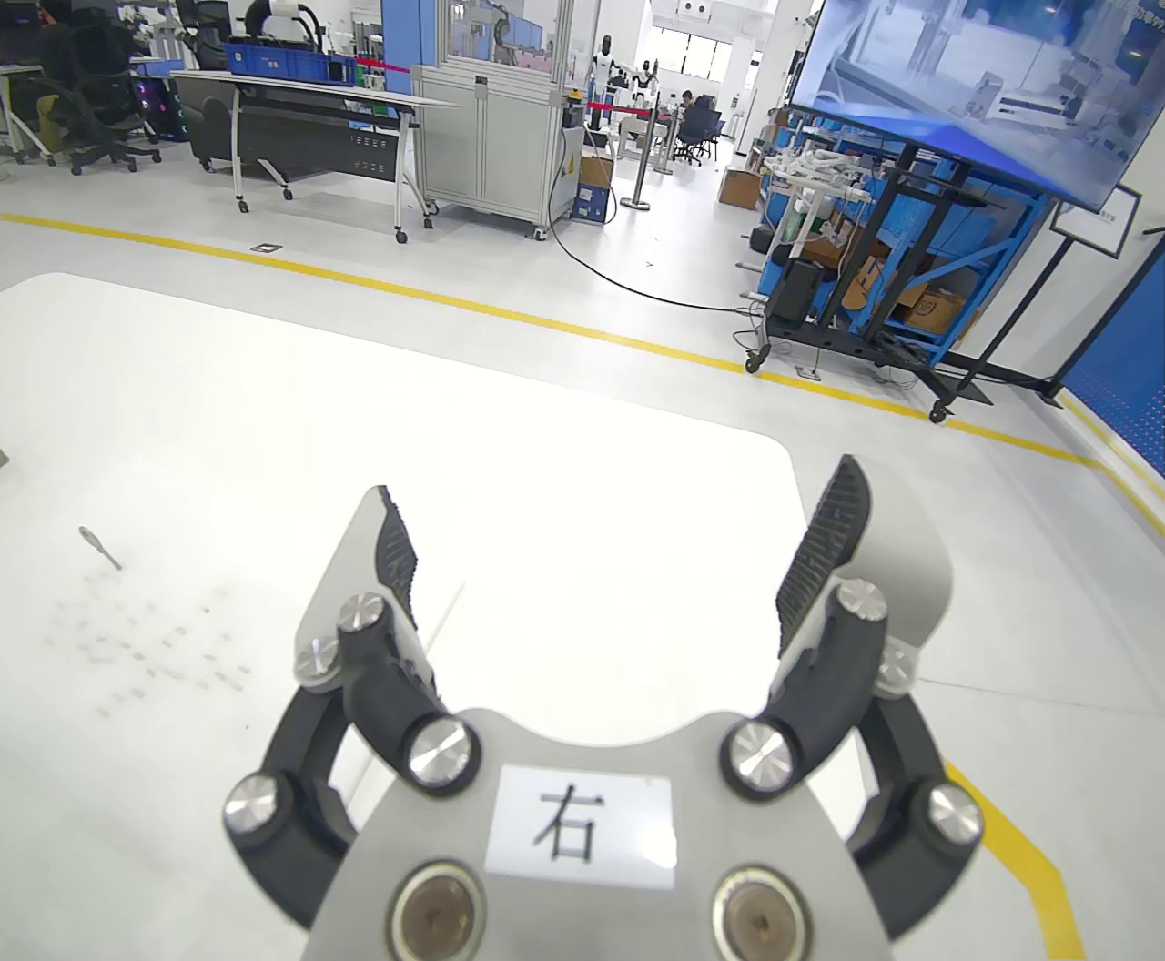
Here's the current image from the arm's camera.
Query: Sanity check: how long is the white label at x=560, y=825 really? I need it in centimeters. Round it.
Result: 2
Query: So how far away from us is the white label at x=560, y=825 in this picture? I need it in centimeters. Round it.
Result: 5
